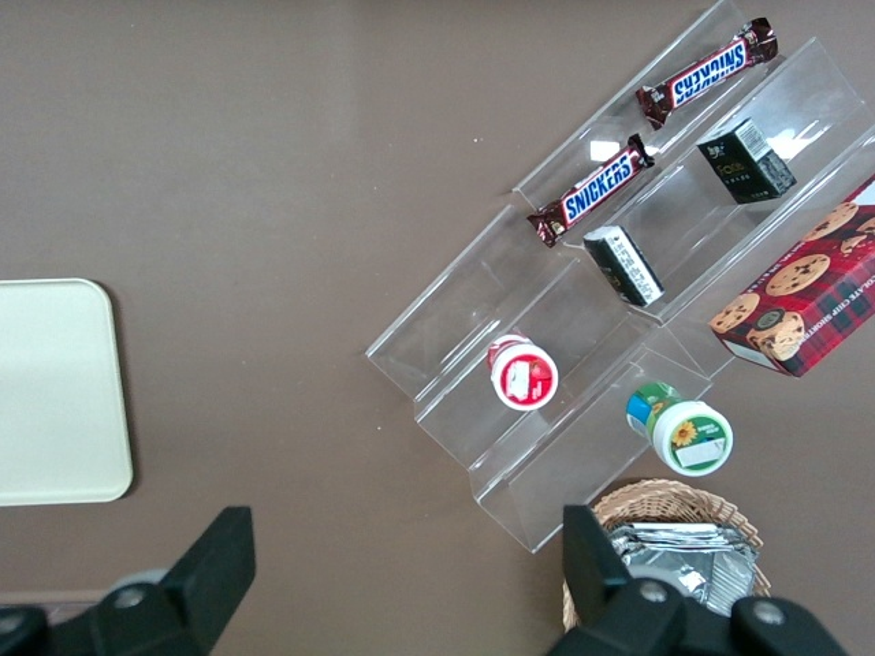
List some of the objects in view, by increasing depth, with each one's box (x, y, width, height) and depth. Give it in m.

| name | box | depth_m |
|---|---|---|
| green and white jar | [626, 381, 107, 96] | 0.366 |
| red and white jar | [487, 333, 72, 78] | 0.409 |
| chocolate candy bar | [584, 226, 80, 82] | 0.422 |
| small black box | [697, 119, 100, 85] | 0.433 |
| chocolate candy bar | [528, 134, 126, 113] | 0.503 |
| clear plastic organizer | [368, 40, 504, 511] | 0.538 |
| clear plastic organizer | [368, 0, 414, 398] | 0.602 |
| wicker basket | [563, 480, 208, 150] | 0.620 |

